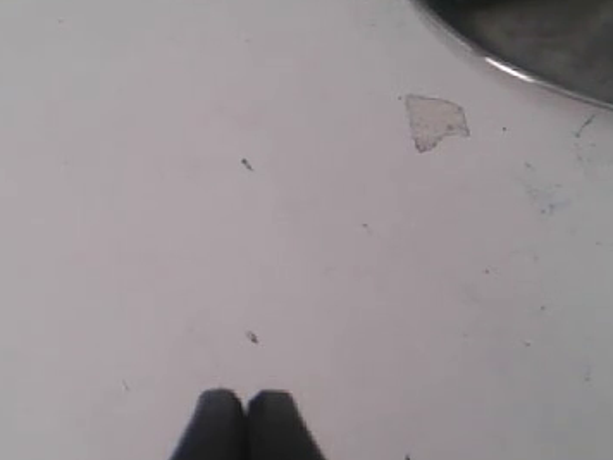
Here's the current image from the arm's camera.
| the spot at (326, 30) distance to camera | 35 cm. |
| extra camera distance the spot at (252, 145) compared to the spot at (328, 279) | 4 cm. |
| the spot at (85, 52) depth (from camera) | 35 cm. |
| the spot at (365, 402) depth value | 23 cm. |
| nearer the camera, the spot at (369, 150) or the spot at (74, 431) | The spot at (74, 431). |
| the spot at (326, 30) distance from the spot at (369, 150) | 8 cm. |
